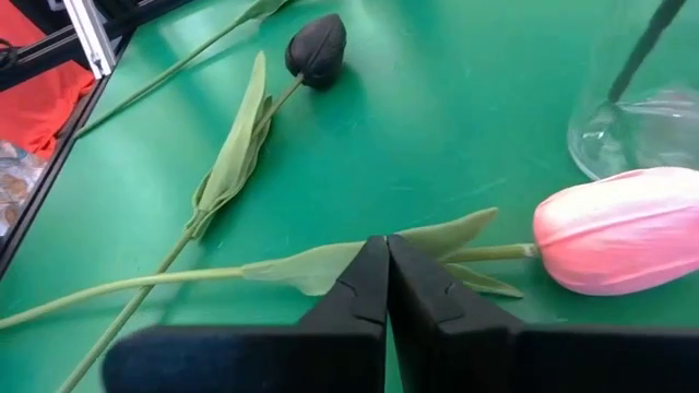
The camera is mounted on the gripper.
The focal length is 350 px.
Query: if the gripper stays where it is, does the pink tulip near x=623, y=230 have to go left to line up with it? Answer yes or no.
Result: Yes
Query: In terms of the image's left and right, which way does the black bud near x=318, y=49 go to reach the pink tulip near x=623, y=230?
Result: Right
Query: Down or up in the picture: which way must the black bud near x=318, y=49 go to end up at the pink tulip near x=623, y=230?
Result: Down
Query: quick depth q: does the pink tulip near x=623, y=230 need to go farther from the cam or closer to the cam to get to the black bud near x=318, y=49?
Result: Farther
